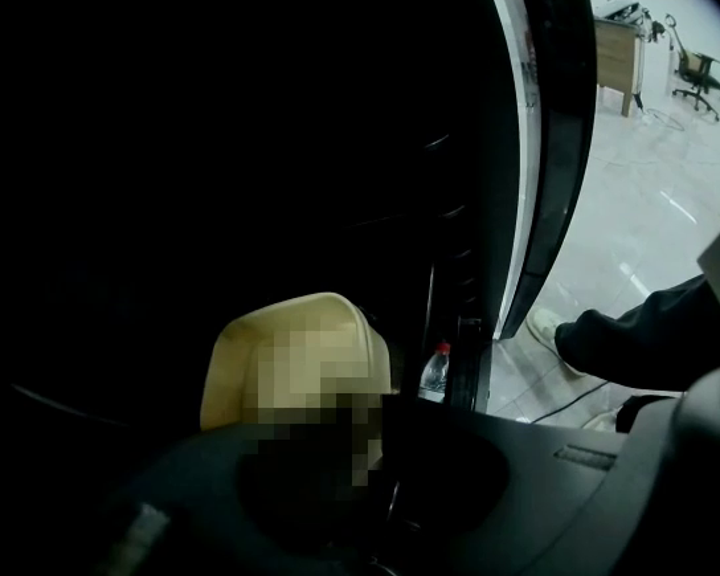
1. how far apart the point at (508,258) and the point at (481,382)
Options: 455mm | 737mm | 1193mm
455mm
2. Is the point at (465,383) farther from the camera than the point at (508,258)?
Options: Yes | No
Yes
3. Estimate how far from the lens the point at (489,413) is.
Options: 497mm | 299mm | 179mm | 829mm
497mm
